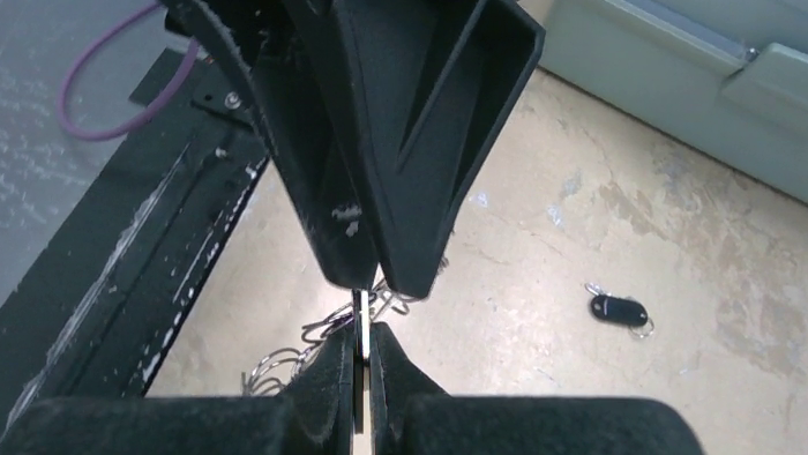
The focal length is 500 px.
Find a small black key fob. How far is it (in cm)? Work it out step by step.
Location: (620, 311)
Endpoints: (590, 304), (647, 316)
Apparent size = sqrt((647 - 590)**2 + (316 - 304)**2) = 58 px
Real size ~ 5.0 cm
Depth = focal length * real size / apparent size = 500 * 5.0 / 58 = 43.1 cm
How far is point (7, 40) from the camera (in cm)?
42.8
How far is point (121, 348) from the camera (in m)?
0.342
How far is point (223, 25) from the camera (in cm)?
13.5
